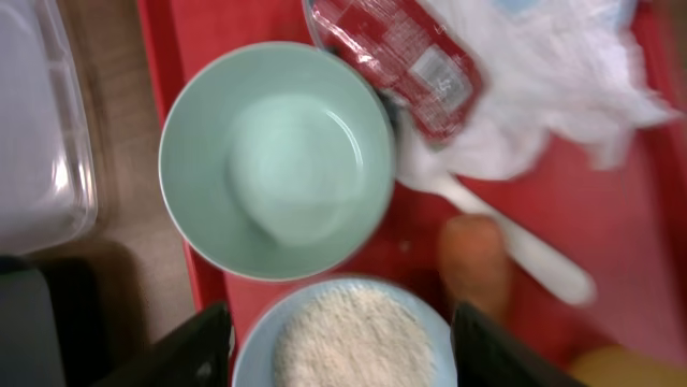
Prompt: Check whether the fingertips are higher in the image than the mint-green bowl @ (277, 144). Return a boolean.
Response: false

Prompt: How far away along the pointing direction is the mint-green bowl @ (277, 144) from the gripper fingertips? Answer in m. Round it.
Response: approx. 0.14 m

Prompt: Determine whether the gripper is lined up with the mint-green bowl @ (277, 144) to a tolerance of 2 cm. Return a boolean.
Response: false

